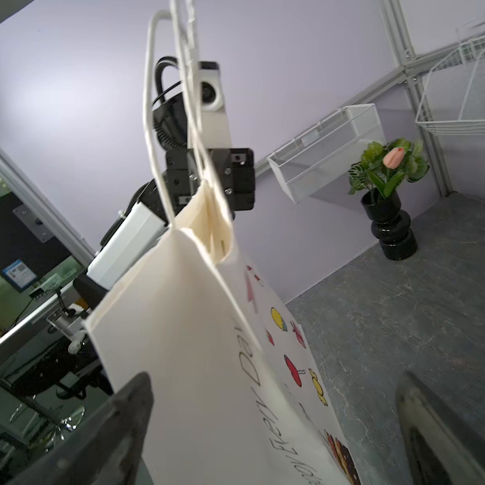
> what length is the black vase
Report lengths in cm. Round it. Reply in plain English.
Somewhere around 18 cm.
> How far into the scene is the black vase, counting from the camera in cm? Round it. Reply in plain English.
About 70 cm.
